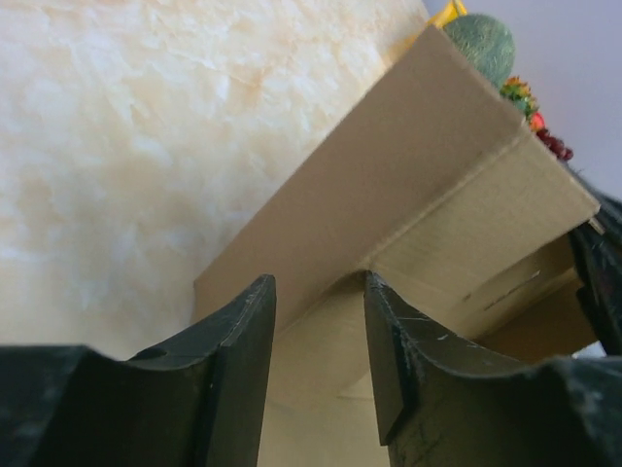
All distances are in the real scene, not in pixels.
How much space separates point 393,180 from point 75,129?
0.581 feet

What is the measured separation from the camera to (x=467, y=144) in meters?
0.121

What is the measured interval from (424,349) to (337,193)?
89 millimetres

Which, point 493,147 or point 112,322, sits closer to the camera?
point 493,147

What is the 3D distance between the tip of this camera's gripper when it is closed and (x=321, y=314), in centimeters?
1.7

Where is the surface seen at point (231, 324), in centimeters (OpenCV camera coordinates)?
(-2.1, 2.2, 9.3)

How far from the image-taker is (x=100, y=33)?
23.2 centimetres

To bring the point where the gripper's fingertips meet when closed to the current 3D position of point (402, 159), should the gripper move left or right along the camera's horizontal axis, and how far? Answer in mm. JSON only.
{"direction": "right", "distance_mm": 30}

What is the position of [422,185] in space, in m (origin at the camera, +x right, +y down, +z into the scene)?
(0.036, -0.017, 0.129)

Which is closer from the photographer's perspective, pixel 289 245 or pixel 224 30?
pixel 289 245

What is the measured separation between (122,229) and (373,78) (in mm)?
367

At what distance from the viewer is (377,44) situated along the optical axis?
1.658 feet

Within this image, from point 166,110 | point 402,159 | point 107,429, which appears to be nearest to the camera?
point 107,429

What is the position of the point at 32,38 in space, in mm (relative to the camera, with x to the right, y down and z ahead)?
(-154, -106, 204)

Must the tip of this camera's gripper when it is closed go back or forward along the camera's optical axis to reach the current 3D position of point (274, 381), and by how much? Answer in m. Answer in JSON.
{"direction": "forward", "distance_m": 0.040}

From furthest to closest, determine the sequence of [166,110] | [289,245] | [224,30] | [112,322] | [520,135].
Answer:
1. [224,30]
2. [166,110]
3. [112,322]
4. [289,245]
5. [520,135]

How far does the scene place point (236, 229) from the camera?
259 millimetres

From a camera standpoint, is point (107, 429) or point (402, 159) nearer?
point (107, 429)

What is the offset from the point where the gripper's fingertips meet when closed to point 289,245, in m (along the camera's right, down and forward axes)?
(-0.013, -0.014, 0.018)

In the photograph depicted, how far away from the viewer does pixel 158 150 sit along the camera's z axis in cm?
23.6

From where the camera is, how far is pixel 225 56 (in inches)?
11.88

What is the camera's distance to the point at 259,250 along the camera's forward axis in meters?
0.182

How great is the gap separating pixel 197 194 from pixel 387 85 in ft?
0.488

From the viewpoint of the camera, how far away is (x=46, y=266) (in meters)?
0.177

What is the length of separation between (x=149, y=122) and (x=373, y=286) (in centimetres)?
18.8

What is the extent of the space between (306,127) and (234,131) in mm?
83

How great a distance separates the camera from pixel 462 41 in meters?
0.488
